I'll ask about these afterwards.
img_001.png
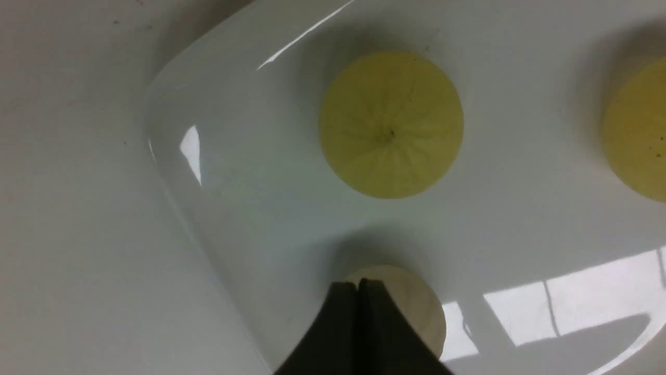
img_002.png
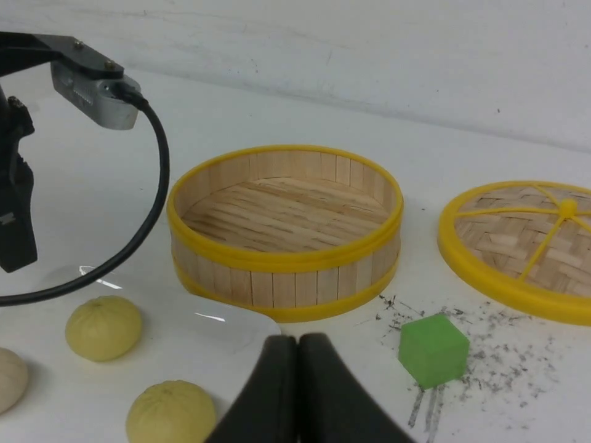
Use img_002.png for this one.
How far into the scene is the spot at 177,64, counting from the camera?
108.6 cm
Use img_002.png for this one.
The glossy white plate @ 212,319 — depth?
45.3 cm
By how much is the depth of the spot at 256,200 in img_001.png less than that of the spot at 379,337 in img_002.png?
23.9 cm
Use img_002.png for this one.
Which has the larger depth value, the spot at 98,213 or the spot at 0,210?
the spot at 98,213
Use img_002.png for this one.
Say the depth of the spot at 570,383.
41.0 cm
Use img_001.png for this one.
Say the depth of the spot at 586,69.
19.6 cm
